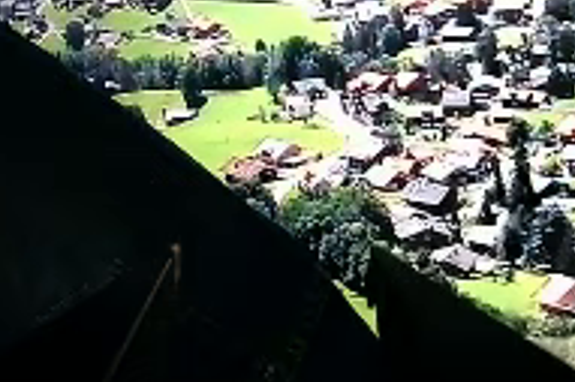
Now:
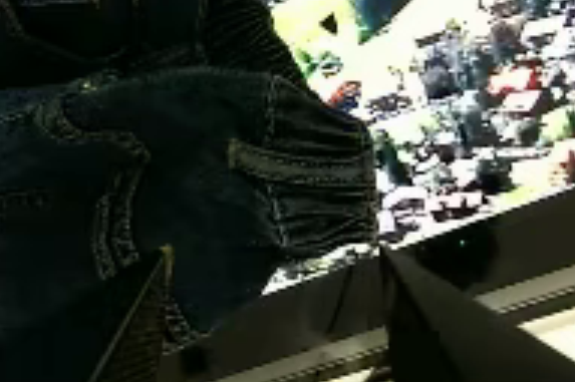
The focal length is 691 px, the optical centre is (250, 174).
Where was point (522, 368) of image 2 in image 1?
on the gripper
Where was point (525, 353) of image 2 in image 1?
on the gripper
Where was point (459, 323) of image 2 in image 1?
on the gripper
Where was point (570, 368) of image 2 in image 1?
on the gripper
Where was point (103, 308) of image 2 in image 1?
on the gripper
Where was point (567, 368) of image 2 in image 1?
on the gripper
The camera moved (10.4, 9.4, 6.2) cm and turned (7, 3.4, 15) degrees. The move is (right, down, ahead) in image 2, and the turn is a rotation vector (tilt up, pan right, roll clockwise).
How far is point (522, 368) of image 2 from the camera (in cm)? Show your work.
In image 1: it moves with the camera, so can't triangulate
Depth ≈ 10.7 cm
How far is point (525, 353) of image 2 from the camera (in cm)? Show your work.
In image 1: it moves with the camera, so can't triangulate
Depth ≈ 11.2 cm
